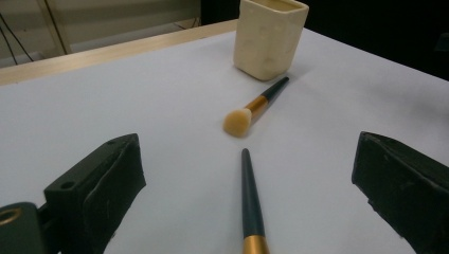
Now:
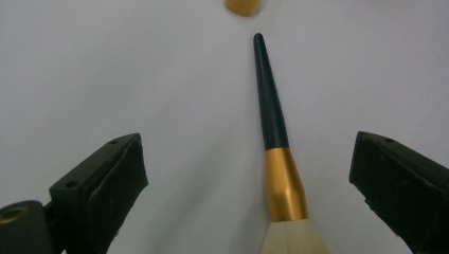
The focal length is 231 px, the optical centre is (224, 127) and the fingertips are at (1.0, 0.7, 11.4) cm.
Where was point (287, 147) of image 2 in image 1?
[263, 236]
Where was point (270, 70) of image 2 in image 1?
[253, 174]
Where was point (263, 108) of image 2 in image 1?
[244, 203]
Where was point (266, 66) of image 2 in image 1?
[249, 170]
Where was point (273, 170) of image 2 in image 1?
out of view
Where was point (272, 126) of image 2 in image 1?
[251, 217]
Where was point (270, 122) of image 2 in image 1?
[250, 214]
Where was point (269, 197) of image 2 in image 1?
out of view
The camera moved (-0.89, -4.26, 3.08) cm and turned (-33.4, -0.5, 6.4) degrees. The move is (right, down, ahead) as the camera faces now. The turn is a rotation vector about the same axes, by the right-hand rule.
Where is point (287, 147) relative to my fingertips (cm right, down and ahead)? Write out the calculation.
Match in image 1: (263, 236)
Lens distortion: small
Without the rotation = (263, 236) rotated by (33.4, 0.5, -6.4) degrees = (265, 90)
Disparity in y = 90 − 147 = -57 px
Pixels from centre = 90 − 127 = -37 px
Depth = (focal length × move down − pixels from centre × move ahead) ÷ disparity = (231 × (-4.26) − (-37) × 3.08) ÷ (-57) = (-984.06 − (-113.96)) ÷ (-57) = -870.1 ÷ (-57) = 15.3 cm
Right of the camera = (x − centre x) × depth ÷ focal length = (287 − 224) × 15.3 ÷ 231 = 4.2 cm
Down from the camera = (y − centre y) × depth ÷ focal length = (147 − 127) × 15.3 ÷ 231 = 1.3 cm
From the fingertips = (right, down, depth) − fingertips = (4.2, 1.3, 15.3) − (1.0, 0.7, 11.4) = (3.2, 0.6, 3.9) cm
Would closing now pinch that exact spot? no
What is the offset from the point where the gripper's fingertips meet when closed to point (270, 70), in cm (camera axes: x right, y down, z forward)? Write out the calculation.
Match in image 1: (253, 174)
Lens distortion: small
Without the rotation = (253, 174) rotated by (33.4, 0.5, -6.4) degrees = (254, 30)
Disparity in y = 30 − 70 = -40 px
Pixels from centre = 30 − 127 = -97 px
Depth = (focal length × move down − pixels from centre × move ahead) ÷ disparity = (231 × (-4.26) − (-97) × 3.08) ÷ (-40) = (-984.06 − (-298.76)) ÷ (-40) = -685.3 ÷ (-40) = 17.1 cm
Right of the camera = (x − centre x) × depth ÷ focal length = (270 − 224) × 17.1 ÷ 231 = 3.4 cm
Down from the camera = (y − centre y) × depth ÷ focal length = (70 − 127) × 17.1 ÷ 231 = -4.2 cm
From the fingertips = (right, down, depth) − fingertips = (3.4, -4.2, 17.1) − (1.0, 0.7, 11.4) = (2.4, -4.9, 5.7) cm
Would closing now pinch that exact spot? no
